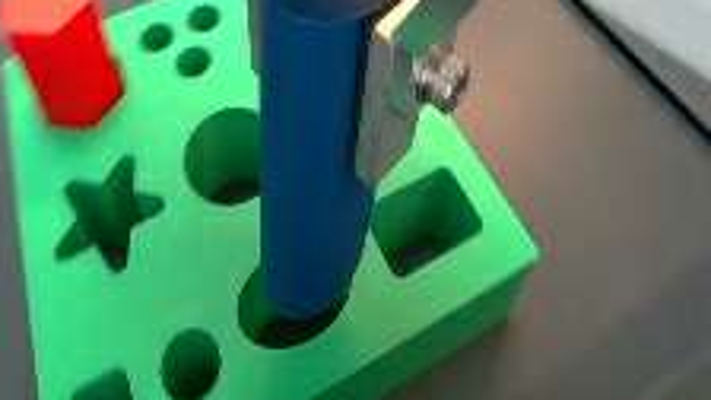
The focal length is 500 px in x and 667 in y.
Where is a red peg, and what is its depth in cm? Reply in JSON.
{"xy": [49, 14], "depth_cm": 25.0}
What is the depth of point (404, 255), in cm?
29.4
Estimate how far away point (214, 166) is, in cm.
30.8
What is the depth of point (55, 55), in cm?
25.2
